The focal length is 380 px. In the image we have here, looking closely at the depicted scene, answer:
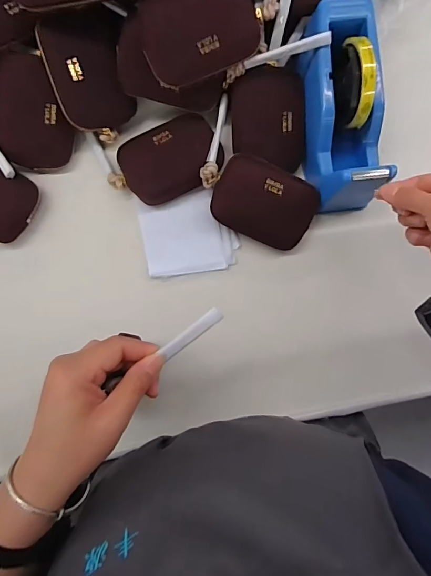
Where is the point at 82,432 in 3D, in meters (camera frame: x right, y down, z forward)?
(-0.089, 0.096, 0.255)

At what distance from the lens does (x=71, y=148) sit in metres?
0.455

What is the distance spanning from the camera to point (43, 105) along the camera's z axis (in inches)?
16.80

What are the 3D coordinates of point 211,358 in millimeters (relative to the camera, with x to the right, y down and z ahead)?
(-6, 88, 483)

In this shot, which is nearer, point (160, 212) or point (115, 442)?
point (115, 442)

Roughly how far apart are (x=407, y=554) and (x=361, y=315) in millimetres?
294

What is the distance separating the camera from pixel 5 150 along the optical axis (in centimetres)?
43.7

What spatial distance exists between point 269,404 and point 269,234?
0.691ft

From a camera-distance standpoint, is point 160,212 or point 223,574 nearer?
point 223,574

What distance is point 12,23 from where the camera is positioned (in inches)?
16.59

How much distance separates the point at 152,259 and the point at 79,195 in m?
0.116

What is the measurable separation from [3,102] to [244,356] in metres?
0.402

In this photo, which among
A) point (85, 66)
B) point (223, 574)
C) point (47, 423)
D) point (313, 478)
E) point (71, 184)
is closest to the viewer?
point (223, 574)

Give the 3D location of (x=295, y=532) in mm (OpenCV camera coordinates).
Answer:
(51, 154, 242)

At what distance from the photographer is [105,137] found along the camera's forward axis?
44.7cm

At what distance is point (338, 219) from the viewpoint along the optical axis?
46.9 cm

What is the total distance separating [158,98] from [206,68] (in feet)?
0.203

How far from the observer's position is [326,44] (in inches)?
15.38

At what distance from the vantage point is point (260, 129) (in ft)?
1.482

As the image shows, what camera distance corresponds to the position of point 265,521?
0.252 m

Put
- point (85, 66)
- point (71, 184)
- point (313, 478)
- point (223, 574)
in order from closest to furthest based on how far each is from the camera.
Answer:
point (223, 574) < point (313, 478) < point (85, 66) < point (71, 184)

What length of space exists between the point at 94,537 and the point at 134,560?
0.133 feet

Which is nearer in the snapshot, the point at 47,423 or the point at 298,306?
the point at 47,423
